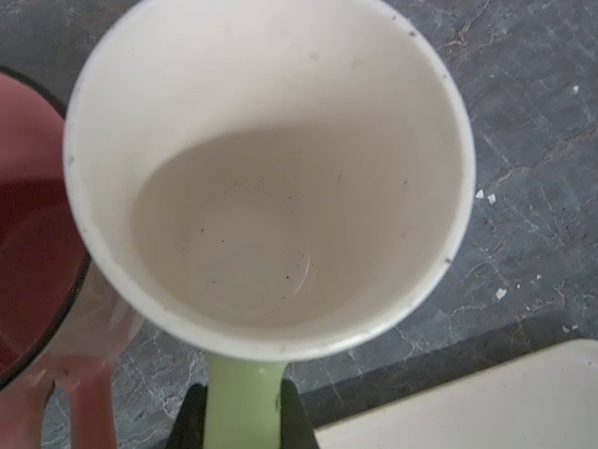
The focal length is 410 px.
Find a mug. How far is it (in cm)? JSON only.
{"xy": [237, 72], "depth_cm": 11.2}
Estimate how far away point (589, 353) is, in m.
0.209
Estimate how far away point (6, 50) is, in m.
0.249
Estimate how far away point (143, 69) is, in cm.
9.6
